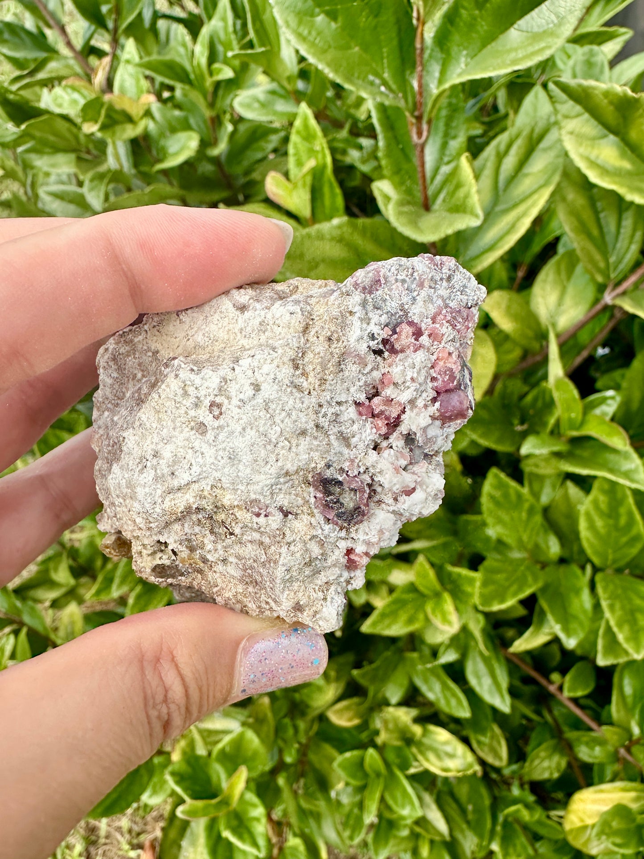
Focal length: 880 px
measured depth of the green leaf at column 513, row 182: 0.20 metres
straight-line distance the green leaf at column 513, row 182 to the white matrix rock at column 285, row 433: 0.09 metres
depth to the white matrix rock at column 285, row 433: 0.15 metres
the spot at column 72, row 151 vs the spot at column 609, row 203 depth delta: 0.05 metres
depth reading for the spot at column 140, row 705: 0.16 metres
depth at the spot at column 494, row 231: 0.20 metres
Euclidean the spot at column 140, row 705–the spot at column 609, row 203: 0.15 metres
